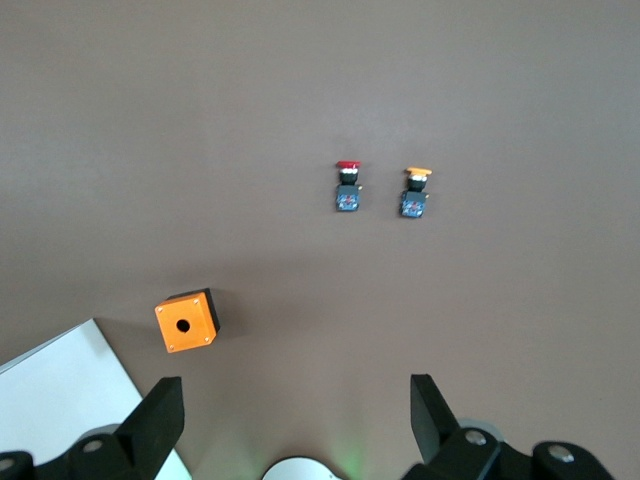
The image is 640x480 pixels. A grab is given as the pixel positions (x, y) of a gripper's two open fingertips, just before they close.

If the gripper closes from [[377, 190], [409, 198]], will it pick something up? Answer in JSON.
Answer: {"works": false, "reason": "finger_hits_object"}

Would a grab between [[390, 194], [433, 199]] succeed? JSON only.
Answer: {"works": true}

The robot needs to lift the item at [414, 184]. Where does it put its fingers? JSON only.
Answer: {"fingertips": [[396, 190], [428, 194]]}

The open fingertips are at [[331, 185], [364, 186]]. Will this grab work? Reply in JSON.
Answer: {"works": true}

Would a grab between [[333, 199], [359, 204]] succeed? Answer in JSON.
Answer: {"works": true}

